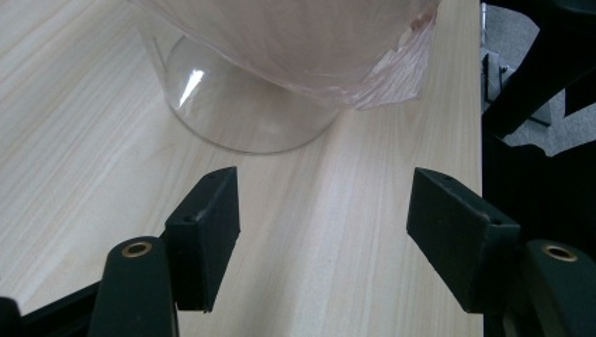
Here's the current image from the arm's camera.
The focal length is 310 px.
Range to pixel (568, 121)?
52.3 in

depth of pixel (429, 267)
8.2 in

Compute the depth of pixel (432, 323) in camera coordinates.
7.5 in

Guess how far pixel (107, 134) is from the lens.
8.0 in

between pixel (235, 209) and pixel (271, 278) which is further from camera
pixel (271, 278)

